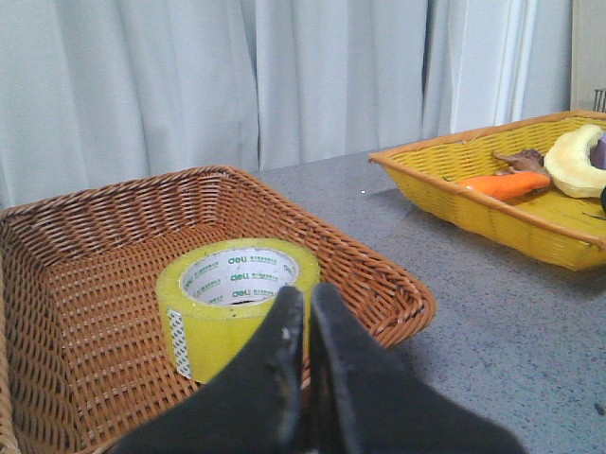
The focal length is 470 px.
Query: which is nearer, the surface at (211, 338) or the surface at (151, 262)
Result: surface at (211, 338)
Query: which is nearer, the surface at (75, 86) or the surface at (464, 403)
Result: surface at (464, 403)
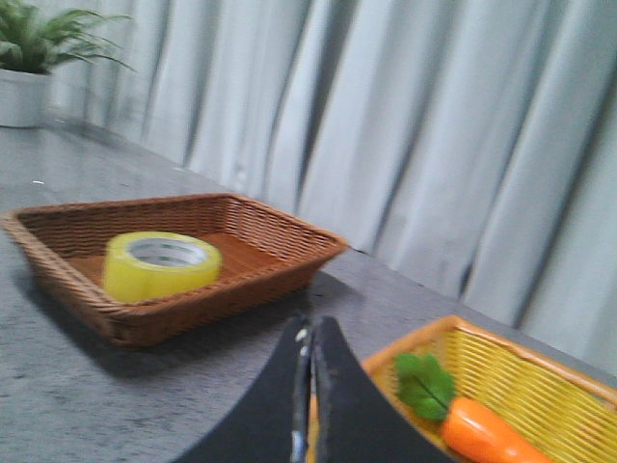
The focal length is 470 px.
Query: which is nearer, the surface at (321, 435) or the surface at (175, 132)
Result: surface at (321, 435)
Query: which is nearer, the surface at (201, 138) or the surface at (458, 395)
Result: surface at (458, 395)
